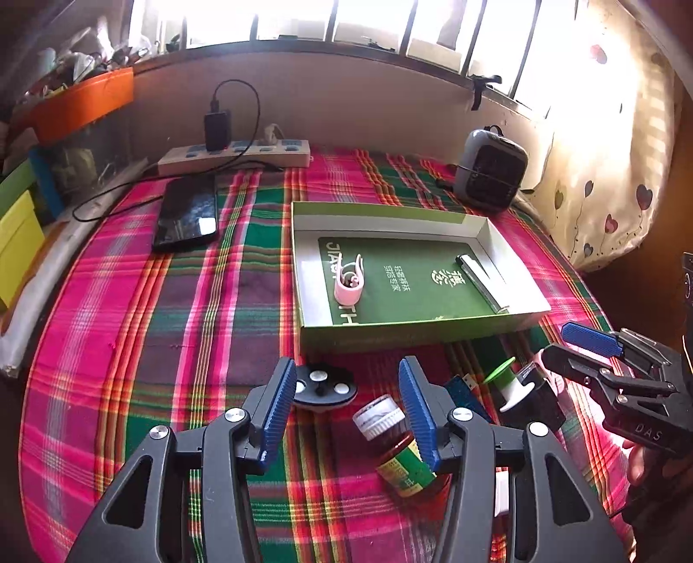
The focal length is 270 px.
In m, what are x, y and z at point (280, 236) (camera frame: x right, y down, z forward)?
(-0.067, -0.060, 0.264)

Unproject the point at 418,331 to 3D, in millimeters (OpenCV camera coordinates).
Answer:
(51, 26, 181)

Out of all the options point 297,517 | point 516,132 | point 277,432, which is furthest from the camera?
point 516,132

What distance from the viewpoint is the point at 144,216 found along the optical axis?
25.9cm

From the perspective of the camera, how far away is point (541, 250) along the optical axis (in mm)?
366

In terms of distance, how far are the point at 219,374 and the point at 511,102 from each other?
72.4 cm

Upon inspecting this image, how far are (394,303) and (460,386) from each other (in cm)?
8.9

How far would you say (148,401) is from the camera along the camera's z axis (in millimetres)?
136

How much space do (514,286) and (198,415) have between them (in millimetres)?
325

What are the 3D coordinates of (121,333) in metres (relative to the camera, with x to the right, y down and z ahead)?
(-0.185, 0.032, 0.161)

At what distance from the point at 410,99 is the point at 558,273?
0.419m

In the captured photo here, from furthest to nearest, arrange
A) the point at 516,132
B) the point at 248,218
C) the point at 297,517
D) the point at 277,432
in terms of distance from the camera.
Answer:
the point at 516,132 > the point at 248,218 > the point at 297,517 > the point at 277,432

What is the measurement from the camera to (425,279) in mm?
253

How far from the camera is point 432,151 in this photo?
504 mm

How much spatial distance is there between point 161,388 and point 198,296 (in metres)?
0.085

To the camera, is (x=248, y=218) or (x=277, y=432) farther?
(x=248, y=218)

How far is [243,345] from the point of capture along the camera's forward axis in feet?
0.591

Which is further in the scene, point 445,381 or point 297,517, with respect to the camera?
point 445,381

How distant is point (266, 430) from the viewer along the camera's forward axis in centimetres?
7.3

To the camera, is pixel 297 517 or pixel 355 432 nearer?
pixel 297 517

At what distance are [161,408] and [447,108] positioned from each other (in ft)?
2.099

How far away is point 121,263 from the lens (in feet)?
0.675

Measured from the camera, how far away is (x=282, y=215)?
0.288 metres
